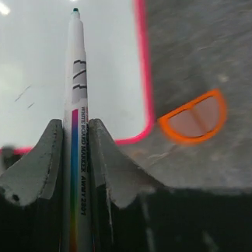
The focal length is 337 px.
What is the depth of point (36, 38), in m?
0.28
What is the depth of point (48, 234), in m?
0.07
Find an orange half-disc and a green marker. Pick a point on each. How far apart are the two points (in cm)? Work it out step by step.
Orange half-disc: pixel (194, 117), depth: about 32.0 cm
Green marker: pixel (74, 75), depth: about 14.9 cm
Gap in the image plane: about 11.6 cm
Depth gap = 32.0 - 14.9 = 17.1 cm
Distance = sqrt(gap in the image plane^2 + depth gap^2) = sqrt(11.6^2 + 17.1^2) = 20.7 cm
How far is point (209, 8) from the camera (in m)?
0.38
